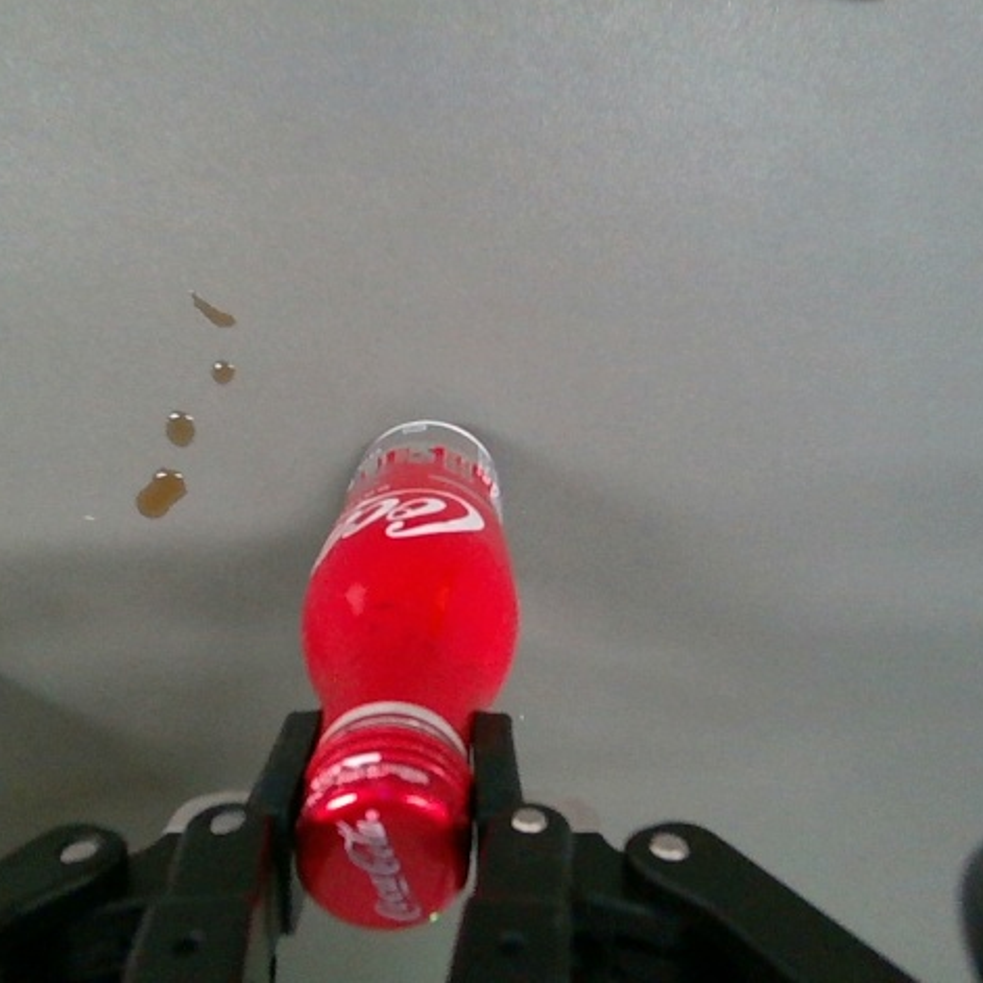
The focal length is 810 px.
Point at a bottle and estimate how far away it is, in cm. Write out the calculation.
Position in the image: (412, 616)
Edge pixels: (310, 672), (504, 677)
Span in pixels = √((504 − 310)² + (677 − 672)²) = 194 px
True span ≈ 4.2 cm
Distance from the camera = focal length × true span / span in pixels = 810 × 4.2 / 194 = 17.5 cm
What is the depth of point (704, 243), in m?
0.285
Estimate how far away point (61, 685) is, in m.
0.333
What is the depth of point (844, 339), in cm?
29.3
